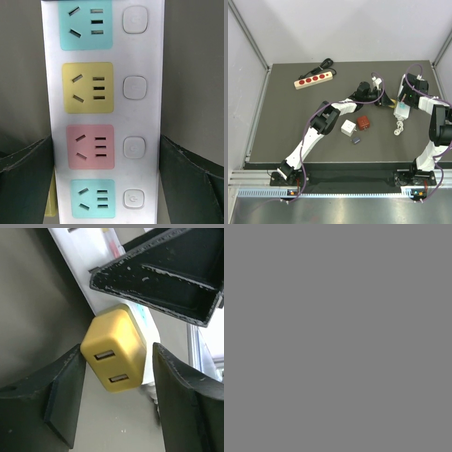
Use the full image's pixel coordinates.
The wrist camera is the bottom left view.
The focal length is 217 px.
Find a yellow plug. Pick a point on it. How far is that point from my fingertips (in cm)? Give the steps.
Where the fingertips would meet: at (117, 347), depth: about 14.9 cm
Yellow plug: at (114, 353), depth: about 12.2 cm
Ahead = object depth - fingertip depth = 12.2 - 14.9 = -2.7 cm
Right of the fingertips: about -0.2 cm
Down from the fingertips: about 0.0 cm
Distance = sqrt(ahead^2 + right^2 + down^2) = sqrt((-2.7)^2 + (-0.2)^2 + 0.0^2) = 2.7 cm
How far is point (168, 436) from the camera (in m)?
0.10
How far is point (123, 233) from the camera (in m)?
0.30
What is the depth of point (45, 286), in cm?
14.9
